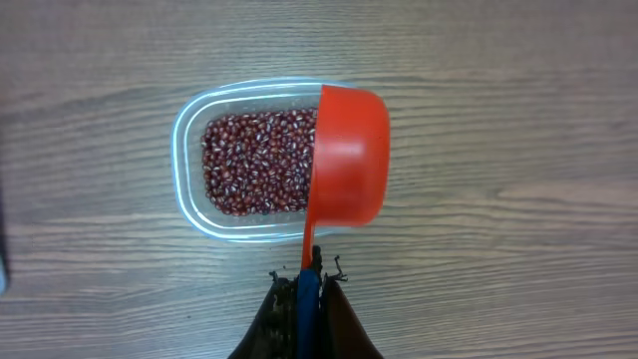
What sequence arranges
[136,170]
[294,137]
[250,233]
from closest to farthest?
[250,233]
[294,137]
[136,170]

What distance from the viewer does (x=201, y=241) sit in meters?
0.31

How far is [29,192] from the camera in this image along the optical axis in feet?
0.97

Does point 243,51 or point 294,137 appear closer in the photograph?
point 294,137

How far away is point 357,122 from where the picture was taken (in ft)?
0.40

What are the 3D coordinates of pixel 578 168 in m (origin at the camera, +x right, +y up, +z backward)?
(0.280, 0.011, -0.342)

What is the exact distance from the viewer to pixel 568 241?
13.49 inches

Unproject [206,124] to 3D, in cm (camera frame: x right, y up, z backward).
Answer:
(-9.1, 4.5, -26.9)

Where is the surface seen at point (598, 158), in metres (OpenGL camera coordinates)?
(0.303, 0.021, -0.344)

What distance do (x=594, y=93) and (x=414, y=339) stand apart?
1.062 feet

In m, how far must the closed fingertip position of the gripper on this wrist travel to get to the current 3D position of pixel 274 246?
0.23

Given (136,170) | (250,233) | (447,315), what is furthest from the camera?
(447,315)

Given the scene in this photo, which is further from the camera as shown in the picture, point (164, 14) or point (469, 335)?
point (469, 335)

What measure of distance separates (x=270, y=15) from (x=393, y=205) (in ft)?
0.73

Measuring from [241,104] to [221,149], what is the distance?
1.78 inches

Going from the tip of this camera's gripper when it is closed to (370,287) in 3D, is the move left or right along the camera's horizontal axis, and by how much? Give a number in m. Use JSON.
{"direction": "right", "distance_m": 0.054}

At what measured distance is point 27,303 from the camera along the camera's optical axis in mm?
298

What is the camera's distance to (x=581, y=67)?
1.120 ft

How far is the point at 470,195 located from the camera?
0.33 m

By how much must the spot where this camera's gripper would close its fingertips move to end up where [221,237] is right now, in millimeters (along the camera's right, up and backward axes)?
(-70, -9, -145)

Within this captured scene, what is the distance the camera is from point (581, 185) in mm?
343

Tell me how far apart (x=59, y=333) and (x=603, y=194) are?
567 mm

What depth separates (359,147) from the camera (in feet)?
0.39

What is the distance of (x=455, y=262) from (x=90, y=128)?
381mm

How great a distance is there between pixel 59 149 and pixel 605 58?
560 mm

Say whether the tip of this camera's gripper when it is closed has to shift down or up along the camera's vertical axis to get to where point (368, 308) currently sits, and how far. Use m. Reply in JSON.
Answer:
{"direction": "down", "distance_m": 0.097}

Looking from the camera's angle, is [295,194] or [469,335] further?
[469,335]
